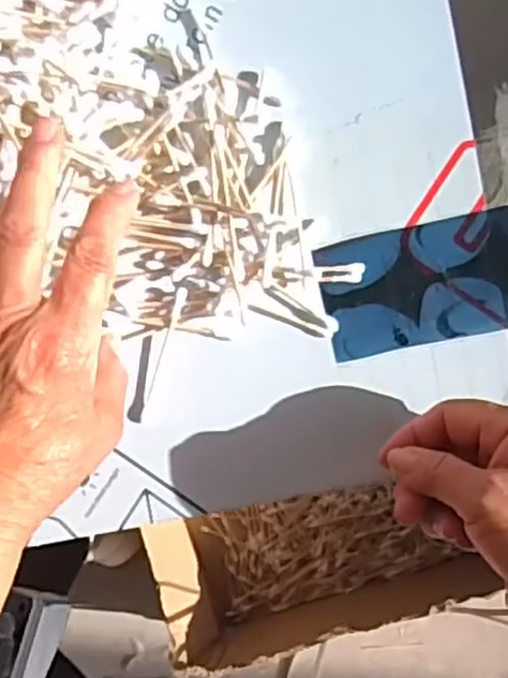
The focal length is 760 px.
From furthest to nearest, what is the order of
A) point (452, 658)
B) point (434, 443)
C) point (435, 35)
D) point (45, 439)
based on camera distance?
point (452, 658)
point (435, 35)
point (434, 443)
point (45, 439)

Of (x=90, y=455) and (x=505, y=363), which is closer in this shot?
(x=90, y=455)

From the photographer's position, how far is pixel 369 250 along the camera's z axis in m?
0.388

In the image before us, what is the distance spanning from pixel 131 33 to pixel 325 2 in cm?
10.0

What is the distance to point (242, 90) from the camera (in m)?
0.402

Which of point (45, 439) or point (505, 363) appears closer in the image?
point (45, 439)

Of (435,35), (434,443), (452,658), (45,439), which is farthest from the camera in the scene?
(452,658)

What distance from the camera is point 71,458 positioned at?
1.059 feet

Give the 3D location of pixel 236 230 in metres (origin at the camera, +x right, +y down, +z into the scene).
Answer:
(-0.008, -0.054, 0.389)

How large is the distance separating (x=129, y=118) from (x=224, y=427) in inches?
6.42

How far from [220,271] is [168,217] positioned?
0.124 feet

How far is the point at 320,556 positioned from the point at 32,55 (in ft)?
1.942

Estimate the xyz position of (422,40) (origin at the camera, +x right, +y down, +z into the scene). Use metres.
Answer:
(0.085, -0.149, 0.388)

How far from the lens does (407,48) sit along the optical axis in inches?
15.33

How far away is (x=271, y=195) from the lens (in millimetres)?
392

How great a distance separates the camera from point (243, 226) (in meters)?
0.389

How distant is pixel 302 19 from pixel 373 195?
0.318 ft

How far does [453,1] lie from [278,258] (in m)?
0.154

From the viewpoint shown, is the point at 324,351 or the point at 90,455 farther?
the point at 324,351

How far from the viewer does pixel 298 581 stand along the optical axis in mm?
810

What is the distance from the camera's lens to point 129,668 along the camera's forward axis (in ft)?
2.831

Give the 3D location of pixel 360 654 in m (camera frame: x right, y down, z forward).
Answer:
(0.118, 0.353, 0.811)

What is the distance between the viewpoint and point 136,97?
397 mm
